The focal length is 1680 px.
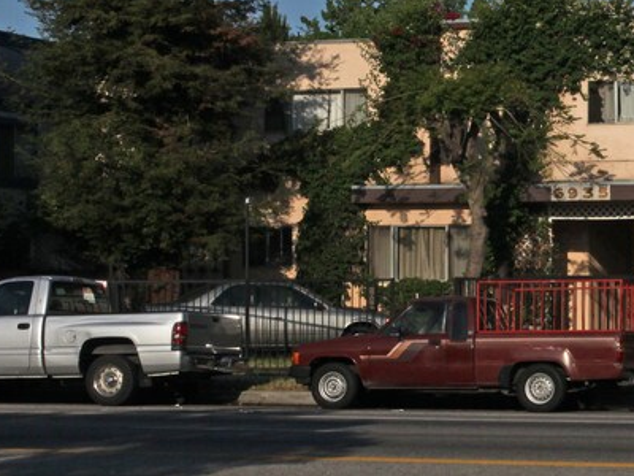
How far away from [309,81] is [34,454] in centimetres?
2407

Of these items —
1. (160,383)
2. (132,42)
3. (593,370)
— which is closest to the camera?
(593,370)

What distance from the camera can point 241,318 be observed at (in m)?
28.4

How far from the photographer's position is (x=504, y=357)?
74.0ft

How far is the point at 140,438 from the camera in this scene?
1846 centimetres

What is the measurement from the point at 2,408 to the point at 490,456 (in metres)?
10.8

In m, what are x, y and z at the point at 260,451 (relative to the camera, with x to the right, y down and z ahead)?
(-0.54, 2.08, 16.68)

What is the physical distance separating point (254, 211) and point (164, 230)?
182 inches

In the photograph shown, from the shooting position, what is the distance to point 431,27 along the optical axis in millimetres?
37750

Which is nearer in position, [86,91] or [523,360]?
[523,360]

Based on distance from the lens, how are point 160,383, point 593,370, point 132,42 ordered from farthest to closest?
1. point 132,42
2. point 160,383
3. point 593,370

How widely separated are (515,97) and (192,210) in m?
6.83

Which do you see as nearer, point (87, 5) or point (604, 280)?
point (604, 280)

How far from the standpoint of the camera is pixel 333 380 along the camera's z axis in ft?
77.9

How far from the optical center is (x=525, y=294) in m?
23.2

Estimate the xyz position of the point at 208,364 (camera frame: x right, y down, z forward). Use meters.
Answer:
(-1.58, 1.84, 25.06)

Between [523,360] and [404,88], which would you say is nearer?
[523,360]

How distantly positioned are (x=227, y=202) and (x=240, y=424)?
46.5 feet

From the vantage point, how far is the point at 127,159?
3376 centimetres

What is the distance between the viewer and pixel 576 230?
126 ft

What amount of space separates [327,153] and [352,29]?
15.2 meters

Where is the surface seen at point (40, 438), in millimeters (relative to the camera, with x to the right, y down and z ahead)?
(-2947, 2145, 18564)

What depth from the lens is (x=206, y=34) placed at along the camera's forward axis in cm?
3452
